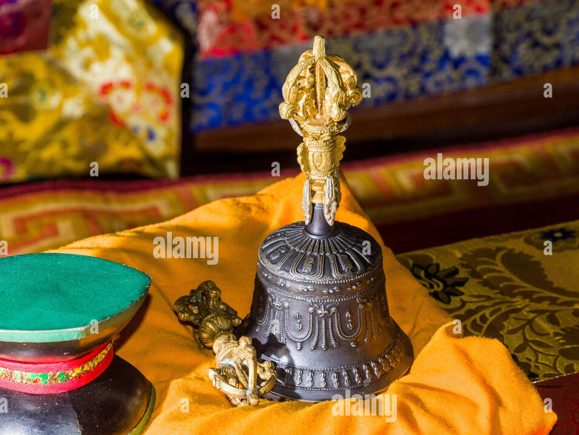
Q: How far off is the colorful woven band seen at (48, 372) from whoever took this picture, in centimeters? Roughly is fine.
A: The camera is 61 cm from the colorful woven band seen at (48, 372).
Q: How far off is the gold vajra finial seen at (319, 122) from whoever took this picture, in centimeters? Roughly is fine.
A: The camera is 64 cm from the gold vajra finial seen at (319, 122).
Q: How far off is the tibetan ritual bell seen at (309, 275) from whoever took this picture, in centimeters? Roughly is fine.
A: The camera is 64 cm from the tibetan ritual bell seen at (309, 275).
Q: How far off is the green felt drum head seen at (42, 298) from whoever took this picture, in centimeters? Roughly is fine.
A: The camera is 61 cm from the green felt drum head seen at (42, 298).
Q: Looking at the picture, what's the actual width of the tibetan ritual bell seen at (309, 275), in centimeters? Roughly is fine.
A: Something like 10 cm.
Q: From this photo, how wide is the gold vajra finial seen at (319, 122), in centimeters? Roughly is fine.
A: I'd say 3 cm.
